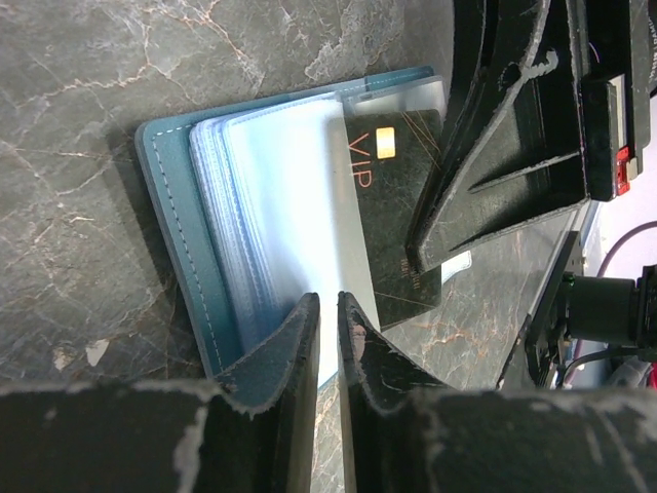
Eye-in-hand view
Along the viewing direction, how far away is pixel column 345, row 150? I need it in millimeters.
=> 155 mm.
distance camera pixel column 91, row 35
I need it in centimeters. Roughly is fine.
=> 10 cm.
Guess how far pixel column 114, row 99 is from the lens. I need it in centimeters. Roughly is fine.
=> 11 cm.
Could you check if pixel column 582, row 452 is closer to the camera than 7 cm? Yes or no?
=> Yes.
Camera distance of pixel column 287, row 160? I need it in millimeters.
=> 135 mm.
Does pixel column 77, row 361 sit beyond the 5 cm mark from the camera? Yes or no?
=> Yes.
